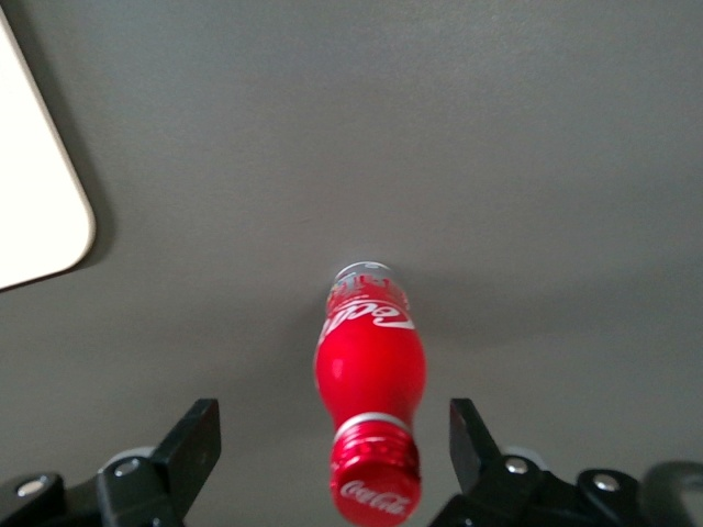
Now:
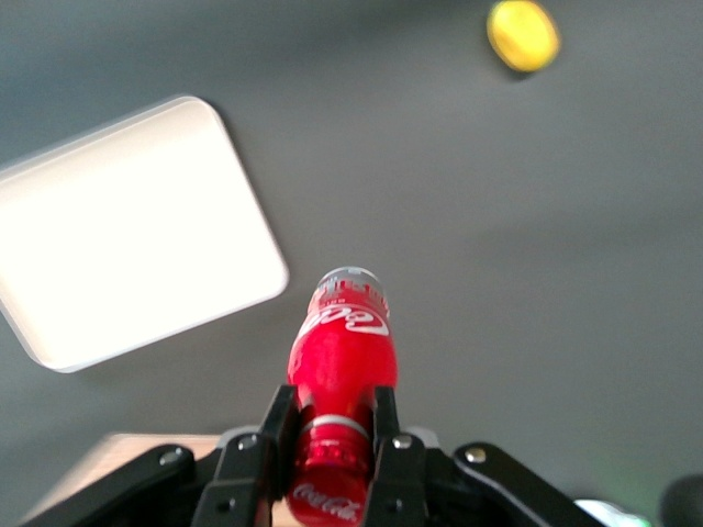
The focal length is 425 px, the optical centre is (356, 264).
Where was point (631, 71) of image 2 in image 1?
out of view
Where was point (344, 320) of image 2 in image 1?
moved
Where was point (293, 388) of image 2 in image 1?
on the gripper
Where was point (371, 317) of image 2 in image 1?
moved
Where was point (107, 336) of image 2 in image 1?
out of view
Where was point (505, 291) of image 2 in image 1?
[508, 290]
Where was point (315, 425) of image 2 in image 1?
moved
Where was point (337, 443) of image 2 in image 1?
moved
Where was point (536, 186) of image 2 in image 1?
[588, 86]
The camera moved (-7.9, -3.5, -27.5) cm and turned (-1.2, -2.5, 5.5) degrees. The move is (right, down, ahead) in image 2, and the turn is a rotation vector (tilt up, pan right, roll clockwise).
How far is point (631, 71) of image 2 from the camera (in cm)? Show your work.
Match in image 1: out of view, so can't triangulate
Depth ≈ 50.2 cm
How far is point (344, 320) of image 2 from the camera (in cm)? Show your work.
Match in image 1: it moved, so can't triangulate
Depth ≈ 17.7 cm
